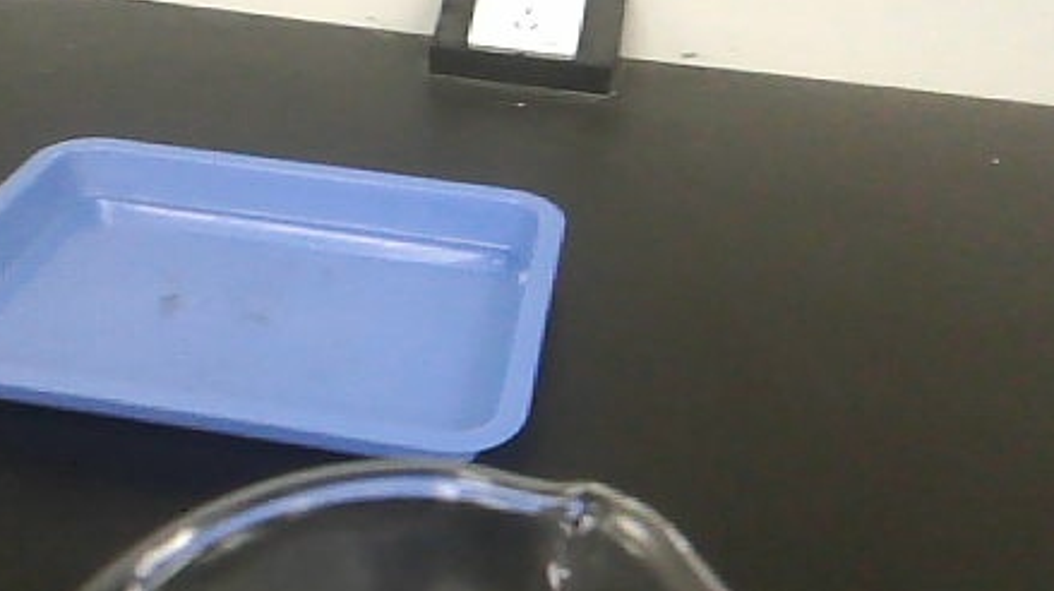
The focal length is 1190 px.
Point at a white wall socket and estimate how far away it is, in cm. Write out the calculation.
Pixel: (531, 6)
Edge pixels: (477, 0), (581, 15)
Apparent size = sqrt((581 - 477)**2 + (15 - 0)**2) = 105 px
Real size ~ 8.5 cm
Distance = focal length * real size / apparent size = 1190 * 8.5 / 105 = 96.3 cm
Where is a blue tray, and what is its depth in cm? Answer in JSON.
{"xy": [339, 308], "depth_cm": 66.2}
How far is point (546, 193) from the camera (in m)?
0.789
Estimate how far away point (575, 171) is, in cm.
81.9
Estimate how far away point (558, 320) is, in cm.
65.8
